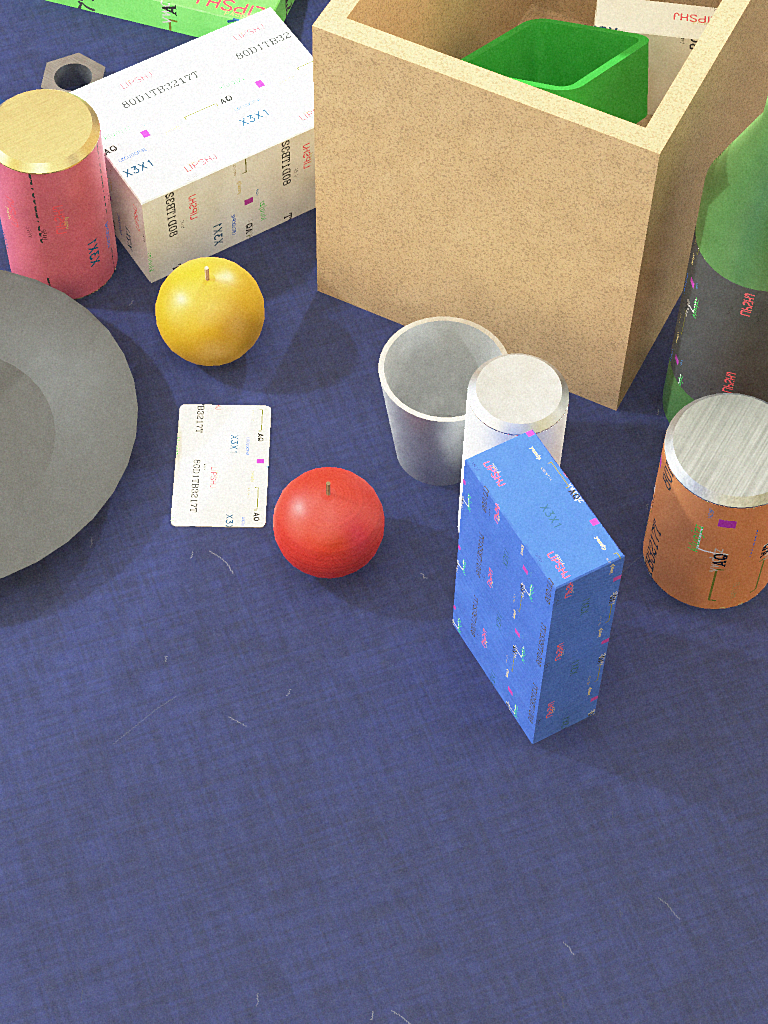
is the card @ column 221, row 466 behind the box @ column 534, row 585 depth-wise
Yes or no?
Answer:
yes
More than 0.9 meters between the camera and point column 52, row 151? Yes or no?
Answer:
yes
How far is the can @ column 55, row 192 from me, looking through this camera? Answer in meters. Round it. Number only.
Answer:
1.3
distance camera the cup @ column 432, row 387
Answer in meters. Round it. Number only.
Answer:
1.3
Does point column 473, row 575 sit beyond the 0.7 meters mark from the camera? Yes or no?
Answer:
yes
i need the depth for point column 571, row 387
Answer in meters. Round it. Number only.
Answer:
1.3
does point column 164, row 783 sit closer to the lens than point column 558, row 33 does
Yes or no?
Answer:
yes
